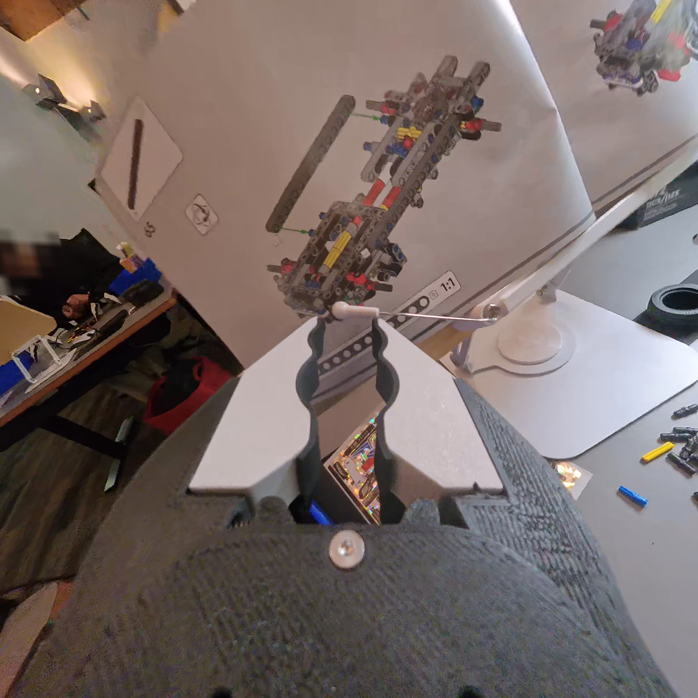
Input: i need the depth for the white stand at pixel x=566, y=377
I need it in mm.
Output: 291 mm.
Input: Okay, the open instruction booklet at pixel x=340, y=151 versus the tyre at pixel x=676, y=306: which one's closer to the camera?
Output: The open instruction booklet.
Input: Is the spot at pixel x=165, y=295 farther from the camera than the spot at pixel x=193, y=143? (Y/N)
Output: Y.
Input: distance camera the spot at pixel x=44, y=512
I need it in mm.
Output: 1940 mm.
Input: Could you figure out which of the spot at pixel x=382, y=155 and the spot at pixel x=676, y=468 is farther away?
Output: The spot at pixel x=676, y=468.
Input: Using depth, how far is the tyre at pixel x=676, y=306 from the white stand at pixel x=566, y=377 in mm?
Output: 126 mm.
Input: What is the distance between the camera and the spot at pixel x=237, y=7 in mm?
Output: 134 mm.
Input: Please compute the straight-line distance between the spot at pixel x=44, y=512 and the open instruction booklet at pixel x=340, y=151. I need it in mm.
Output: 2941 mm.
